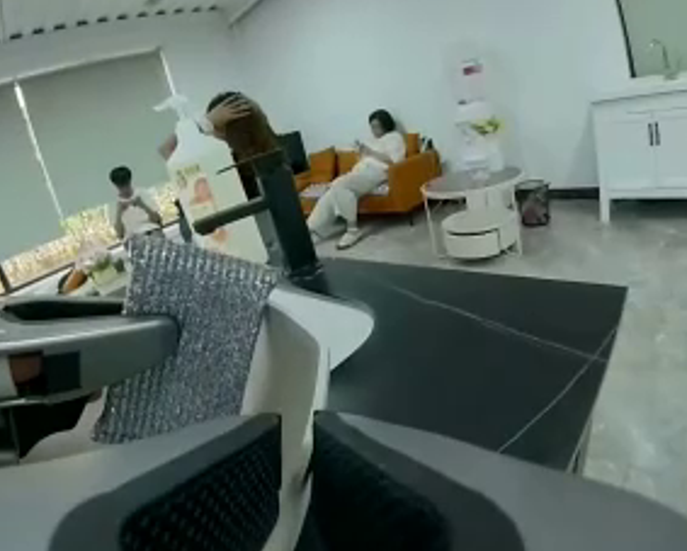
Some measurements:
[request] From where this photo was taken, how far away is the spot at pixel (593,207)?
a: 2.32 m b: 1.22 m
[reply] a
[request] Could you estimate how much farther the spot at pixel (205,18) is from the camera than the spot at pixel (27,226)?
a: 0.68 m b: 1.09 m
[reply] a
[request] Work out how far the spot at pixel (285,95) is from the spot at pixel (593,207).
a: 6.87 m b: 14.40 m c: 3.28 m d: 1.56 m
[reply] c
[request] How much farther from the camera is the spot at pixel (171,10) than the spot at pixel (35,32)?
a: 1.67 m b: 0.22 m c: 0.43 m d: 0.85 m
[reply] d
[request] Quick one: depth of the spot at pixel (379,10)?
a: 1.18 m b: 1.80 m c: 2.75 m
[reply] c
